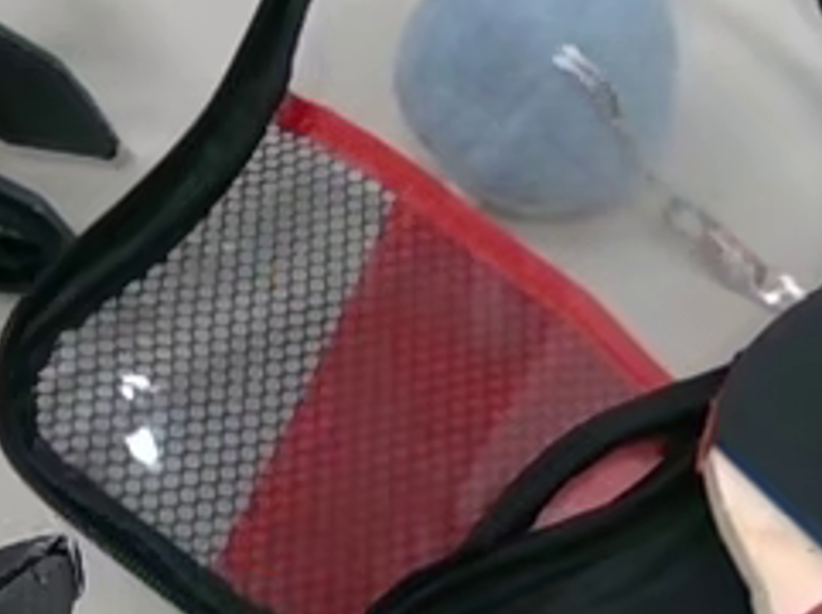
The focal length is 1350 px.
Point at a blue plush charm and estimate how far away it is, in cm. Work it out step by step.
Location: (540, 59)
Opposite edges: (400, 54), (677, 54)
Apparent span = 677 - 400 = 277 px
Real span ≈ 7.7 cm
Distance from the camera = focal length · real span / apparent span = 1350 · 7.7 / 277 = 37.5 cm
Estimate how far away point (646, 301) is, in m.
0.350
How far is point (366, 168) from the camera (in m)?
0.316
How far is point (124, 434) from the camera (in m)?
0.294
